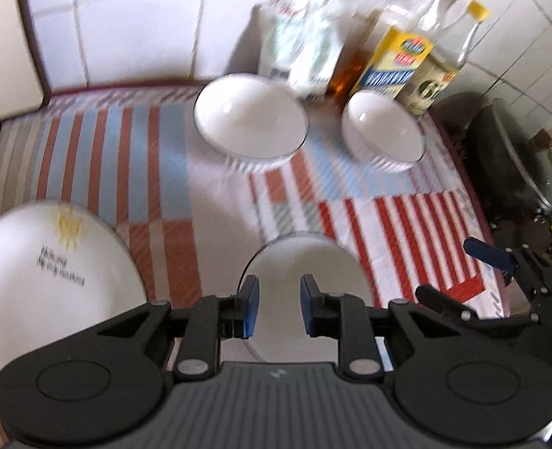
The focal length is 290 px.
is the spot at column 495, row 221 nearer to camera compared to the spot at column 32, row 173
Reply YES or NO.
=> NO
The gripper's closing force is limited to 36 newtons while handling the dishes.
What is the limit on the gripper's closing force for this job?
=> The closing force is limited to 36 newtons.
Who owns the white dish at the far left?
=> I can't tell from the photo who owns it.
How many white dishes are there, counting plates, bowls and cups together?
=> There are four white dishes.
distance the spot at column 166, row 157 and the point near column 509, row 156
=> Straight line: 52.0 cm.
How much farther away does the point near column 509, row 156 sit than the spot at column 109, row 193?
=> About 10.1 cm further away.
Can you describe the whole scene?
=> White dishes sit on a striped surface with blue and reddish bands. Some bottle-like containers, one with a yellow label, stand near the top right, and there are dark objects along the right side. Black gripper parts reach in from the bottom of the view.
